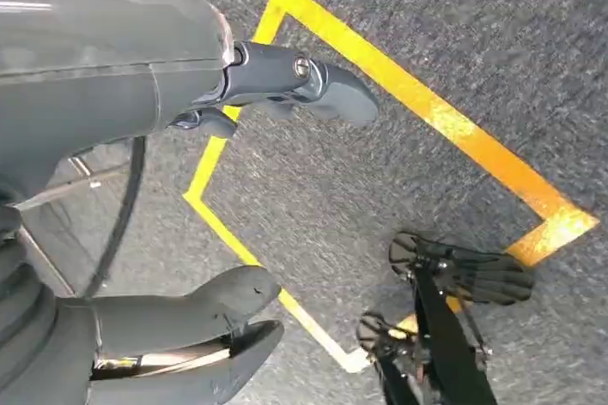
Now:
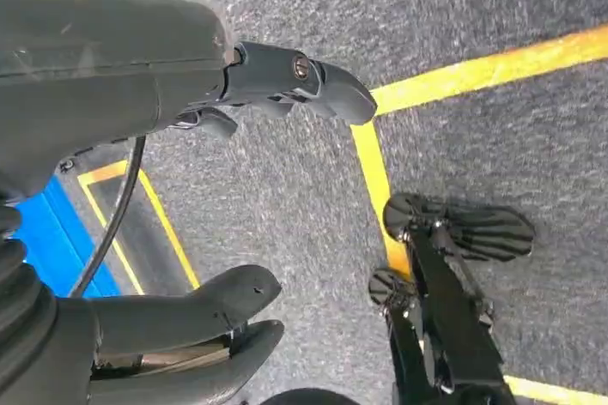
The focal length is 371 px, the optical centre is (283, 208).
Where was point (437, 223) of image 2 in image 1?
[441, 263]
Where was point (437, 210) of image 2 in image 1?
[441, 251]
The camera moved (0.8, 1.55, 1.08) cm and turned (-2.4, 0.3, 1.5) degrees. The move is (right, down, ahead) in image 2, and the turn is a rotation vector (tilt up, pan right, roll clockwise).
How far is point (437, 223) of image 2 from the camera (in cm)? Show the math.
Match in image 1: (441, 263)
Lens distortion: small
Corrected for the turn = (441, 263) rotated by (2.4, -0.3, -1.5) degrees = (439, 243)
Parallax in y = 243 - 223 = 20 px
Pixels from centre = 243 - 208 = 35 px
Depth = (focal length × move down - pixels from centre × move ahead) / parallax = (371 × 1.55 - 35 × 1.08) / 20 = (575.05 - 37.8) / 20 = 537.25 / 20 = 26.9 cm
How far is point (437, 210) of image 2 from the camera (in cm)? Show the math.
Match in image 1: (441, 251)
Lens distortion: small
Corrected for the turn = (441, 251) rotated by (2.4, -0.3, -1.5) degrees = (439, 231)
Parallax in y = 231 - 210 = 21 px
Pixels from centre = 231 - 208 = 23 px
Depth = (focal length × move down - pixels from centre × move ahead) / parallax = (371 × 1.55 - 23 × 1.08) / 21 = (575.05 - 24.84) / 21 = 550.21 / 21 = 26.2 cm
